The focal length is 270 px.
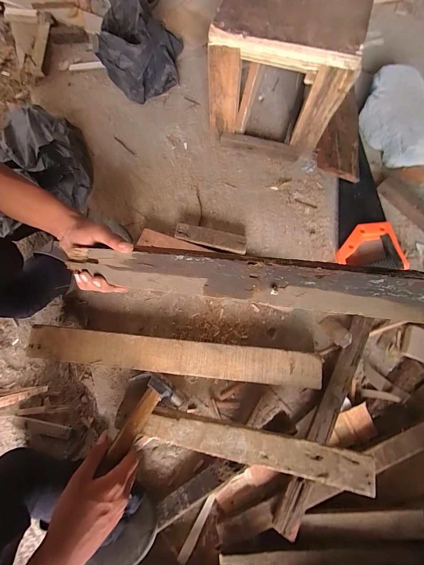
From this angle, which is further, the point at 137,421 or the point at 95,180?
the point at 95,180

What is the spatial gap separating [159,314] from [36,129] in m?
0.441

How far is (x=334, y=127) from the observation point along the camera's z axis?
21.95 inches

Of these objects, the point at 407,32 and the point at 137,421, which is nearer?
the point at 137,421

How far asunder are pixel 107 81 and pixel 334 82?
524 mm

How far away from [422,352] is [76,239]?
592mm

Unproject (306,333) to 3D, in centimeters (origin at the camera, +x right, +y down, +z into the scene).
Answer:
(17.1, 9.1, 49.4)

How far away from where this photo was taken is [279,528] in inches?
15.25

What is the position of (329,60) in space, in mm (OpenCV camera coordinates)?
(170, -324, 379)

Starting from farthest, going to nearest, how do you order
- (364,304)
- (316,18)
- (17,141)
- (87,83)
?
1. (87,83)
2. (17,141)
3. (316,18)
4. (364,304)

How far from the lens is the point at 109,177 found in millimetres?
571

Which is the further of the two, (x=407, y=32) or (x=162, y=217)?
(x=407, y=32)

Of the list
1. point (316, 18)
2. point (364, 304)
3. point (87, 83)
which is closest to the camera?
point (364, 304)

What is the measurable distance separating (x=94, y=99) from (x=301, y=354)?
71.9cm

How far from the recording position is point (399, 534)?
1.297 ft

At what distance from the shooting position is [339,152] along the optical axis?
21.52 inches

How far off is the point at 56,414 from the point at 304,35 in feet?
2.419

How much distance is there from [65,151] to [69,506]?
1.837 ft

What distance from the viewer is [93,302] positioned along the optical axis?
1.683 ft

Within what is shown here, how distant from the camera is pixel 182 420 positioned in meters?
0.427

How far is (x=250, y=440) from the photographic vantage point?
39.8 cm

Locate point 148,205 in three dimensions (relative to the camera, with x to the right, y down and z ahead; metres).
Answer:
(-0.135, -0.164, 0.554)

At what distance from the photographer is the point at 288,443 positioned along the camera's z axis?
0.387 metres
